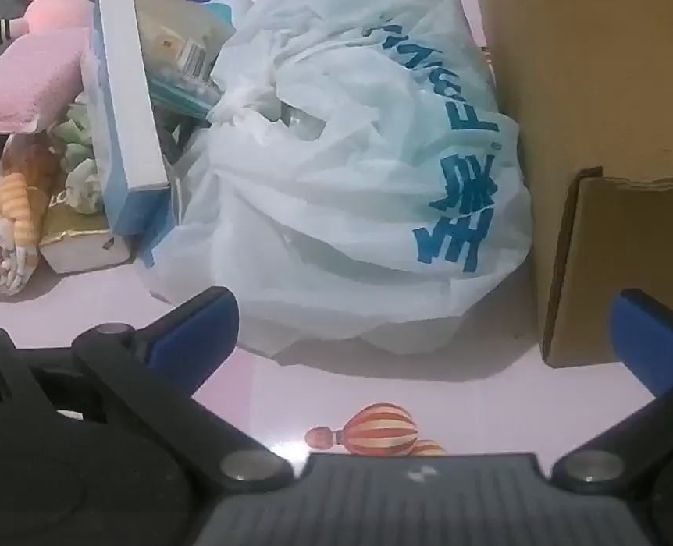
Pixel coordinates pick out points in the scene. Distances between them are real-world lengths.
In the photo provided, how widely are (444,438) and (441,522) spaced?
190 millimetres

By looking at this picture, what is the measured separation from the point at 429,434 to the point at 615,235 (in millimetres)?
117

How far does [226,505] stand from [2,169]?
1.152ft

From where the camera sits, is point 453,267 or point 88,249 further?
point 88,249

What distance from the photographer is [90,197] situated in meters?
0.31

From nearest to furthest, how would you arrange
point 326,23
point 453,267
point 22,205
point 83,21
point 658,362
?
point 658,362 → point 453,267 → point 326,23 → point 22,205 → point 83,21

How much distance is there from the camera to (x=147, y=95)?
25.6 cm

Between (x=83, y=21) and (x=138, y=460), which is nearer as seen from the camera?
(x=138, y=460)

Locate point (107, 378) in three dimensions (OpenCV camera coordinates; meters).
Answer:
(-0.033, 0.016, 0.078)

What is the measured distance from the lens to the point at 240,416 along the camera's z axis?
25.9 cm

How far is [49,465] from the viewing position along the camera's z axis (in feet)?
0.20

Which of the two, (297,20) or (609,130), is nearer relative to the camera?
(297,20)

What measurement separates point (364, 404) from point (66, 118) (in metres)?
0.23

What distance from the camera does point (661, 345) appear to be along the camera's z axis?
0.309 ft

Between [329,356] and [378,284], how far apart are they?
0.06m

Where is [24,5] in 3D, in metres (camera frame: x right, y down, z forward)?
(-0.308, -0.233, 0.457)

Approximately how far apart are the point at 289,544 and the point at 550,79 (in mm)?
175

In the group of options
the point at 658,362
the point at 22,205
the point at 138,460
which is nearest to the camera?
the point at 138,460

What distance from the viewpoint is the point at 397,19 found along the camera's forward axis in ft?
0.85

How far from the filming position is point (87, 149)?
1.012ft

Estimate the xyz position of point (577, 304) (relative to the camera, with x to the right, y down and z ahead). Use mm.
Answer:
(87, 14, 201)

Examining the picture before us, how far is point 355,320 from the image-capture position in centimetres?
22.7

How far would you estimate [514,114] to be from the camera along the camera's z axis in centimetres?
24.7
